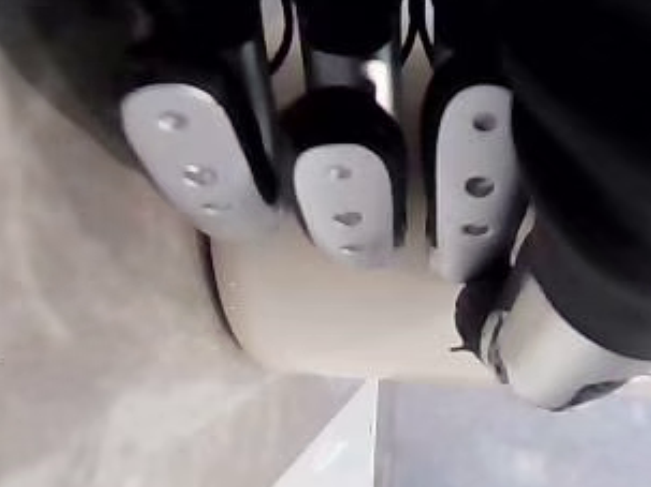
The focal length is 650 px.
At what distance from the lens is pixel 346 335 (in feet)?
0.52

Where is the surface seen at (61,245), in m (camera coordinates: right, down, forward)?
(-0.039, 0.001, 0.109)

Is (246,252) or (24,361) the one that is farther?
(246,252)

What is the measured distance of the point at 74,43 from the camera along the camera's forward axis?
10.8 centimetres

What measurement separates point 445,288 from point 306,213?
5.2 centimetres

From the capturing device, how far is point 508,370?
108 millimetres

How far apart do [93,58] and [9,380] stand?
0.05 m

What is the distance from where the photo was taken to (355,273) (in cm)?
15.0

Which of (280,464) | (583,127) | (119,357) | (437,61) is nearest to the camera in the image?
(583,127)

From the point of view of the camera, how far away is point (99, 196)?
11.7 cm

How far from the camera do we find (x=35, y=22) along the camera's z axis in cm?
10.1

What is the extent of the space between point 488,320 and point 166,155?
0.06 metres

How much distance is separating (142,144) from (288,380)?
0.407 ft

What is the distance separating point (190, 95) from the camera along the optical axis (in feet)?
0.31

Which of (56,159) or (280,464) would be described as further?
(280,464)

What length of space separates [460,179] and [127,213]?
61mm

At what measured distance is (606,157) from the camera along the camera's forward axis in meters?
0.07

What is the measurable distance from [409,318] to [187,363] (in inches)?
1.96

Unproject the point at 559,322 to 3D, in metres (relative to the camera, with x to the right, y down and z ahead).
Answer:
(0.033, 0.011, 0.087)

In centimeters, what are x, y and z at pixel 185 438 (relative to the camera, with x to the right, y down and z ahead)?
(-3.0, 4.3, 15.0)

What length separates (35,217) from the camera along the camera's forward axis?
0.341ft

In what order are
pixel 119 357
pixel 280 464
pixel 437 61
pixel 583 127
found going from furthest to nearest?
pixel 280 464, pixel 119 357, pixel 437 61, pixel 583 127

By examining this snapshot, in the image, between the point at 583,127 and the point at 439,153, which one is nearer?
the point at 583,127
